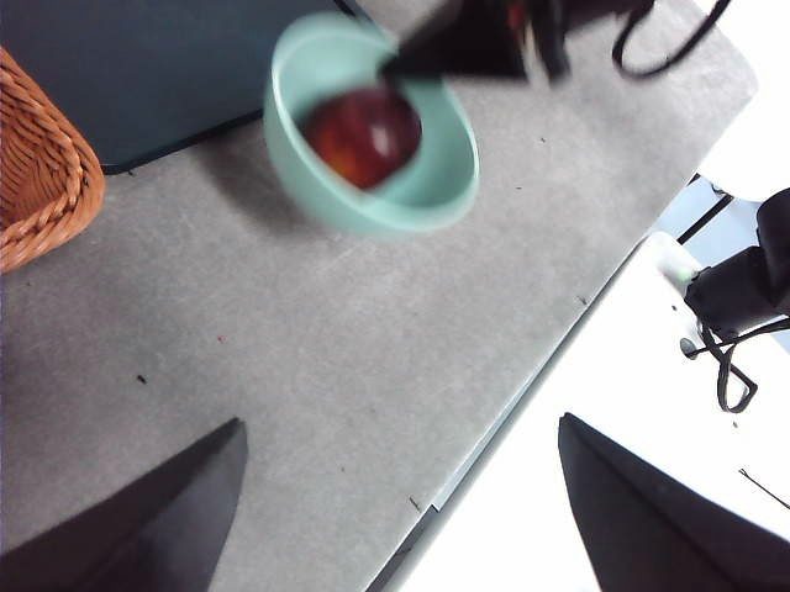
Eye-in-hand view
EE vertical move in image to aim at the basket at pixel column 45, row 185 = Up.
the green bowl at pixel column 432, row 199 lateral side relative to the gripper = Right.
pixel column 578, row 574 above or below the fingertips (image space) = Below.
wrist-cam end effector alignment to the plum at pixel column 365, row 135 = Left 22 mm, up 47 mm.
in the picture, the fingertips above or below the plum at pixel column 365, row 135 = Below.
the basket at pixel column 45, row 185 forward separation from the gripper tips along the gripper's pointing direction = 150 mm.
